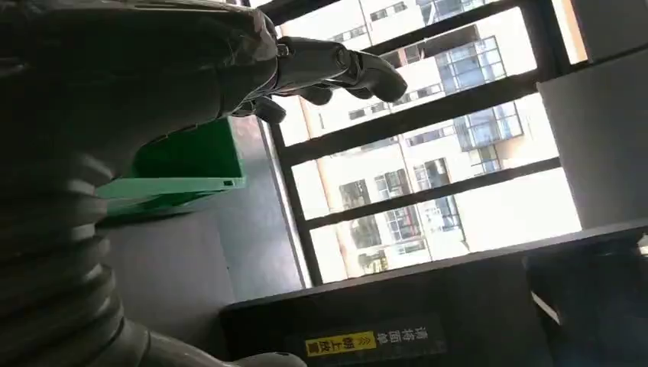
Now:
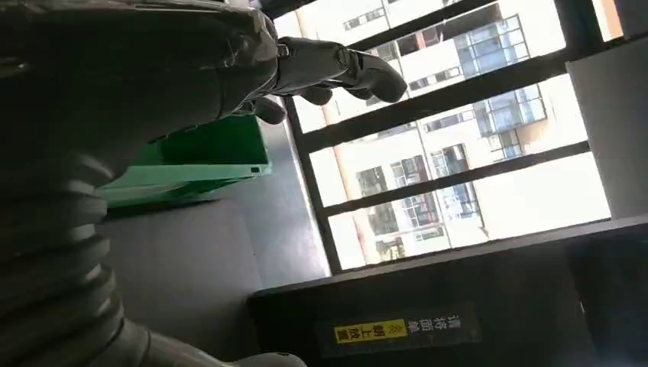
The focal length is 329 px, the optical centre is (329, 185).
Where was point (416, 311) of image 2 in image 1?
[386, 323]
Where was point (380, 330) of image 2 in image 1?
[349, 342]
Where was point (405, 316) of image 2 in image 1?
[374, 329]
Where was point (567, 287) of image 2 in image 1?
[526, 298]
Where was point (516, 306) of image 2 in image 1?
[479, 317]
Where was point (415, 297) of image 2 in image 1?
[384, 309]
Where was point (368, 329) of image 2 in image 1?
[338, 341]
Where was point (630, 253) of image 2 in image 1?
[581, 265]
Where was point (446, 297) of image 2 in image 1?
[414, 308]
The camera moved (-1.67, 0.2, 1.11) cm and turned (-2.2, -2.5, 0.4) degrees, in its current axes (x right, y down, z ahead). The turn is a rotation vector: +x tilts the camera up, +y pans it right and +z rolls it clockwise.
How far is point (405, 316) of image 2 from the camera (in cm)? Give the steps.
In image 1: (374, 329)
Lens distortion: small
Corrected for the turn = (374, 329) rotated by (2.2, 2.5, -0.4) degrees = (389, 315)
Shift in x = 389 - 405 = -16 px
Pixels from centre = 389 - 329 = 60 px
Depth = (focal length × move right - pixels from centre × move ahead) / shift = (329 × (-1.67) - 60 × 1.11) / (-16) = (-549.43 - 66.6) / (-16) = -616.03 / (-16) = 38.5 cm
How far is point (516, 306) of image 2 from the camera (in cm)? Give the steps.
In image 1: (479, 317)
Lens distortion: small
Corrected for the turn = (479, 317) rotated by (2.2, 2.5, -0.4) degrees = (495, 304)
Shift in x = 495 - 516 = -21 px
Pixels from centre = 495 - 329 = 166 px
Depth = (focal length × move right - pixels from centre × move ahead) / shift = (329 × (-1.67) - 166 × 1.11) / (-21) = (-549.43 - 184.26) / (-21) = -733.69 / (-21) = 34.9 cm
